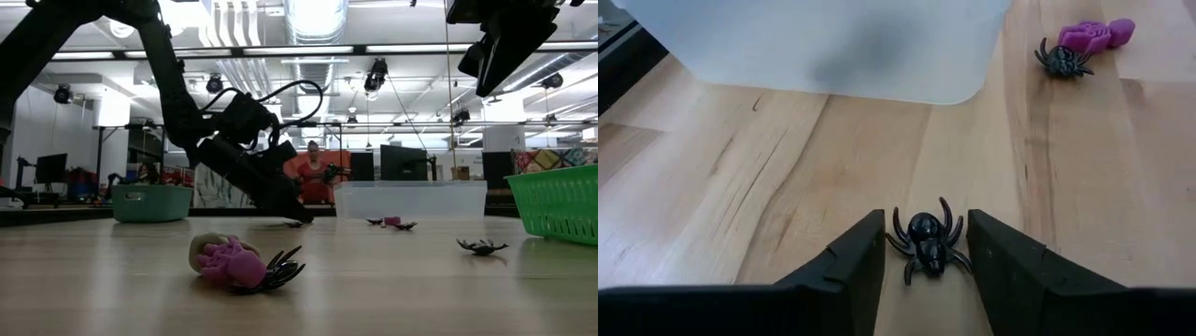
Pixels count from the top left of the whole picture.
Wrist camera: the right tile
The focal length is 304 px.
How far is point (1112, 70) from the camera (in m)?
0.150
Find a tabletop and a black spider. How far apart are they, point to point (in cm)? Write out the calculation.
Tabletop: pixel (766, 187), depth ≈ 13.0 cm
Black spider: pixel (927, 244), depth ≈ 10.4 cm
Difference in the image plane ≈ 6.9 cm
Depth difference = 13.0 - 10.4 = 2.6 cm
Straight-line distance = √(difference in the image plane² + depth difference²) = √(6.9² + 2.6²) = 7.4 cm
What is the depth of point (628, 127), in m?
0.162
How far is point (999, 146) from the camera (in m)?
0.130
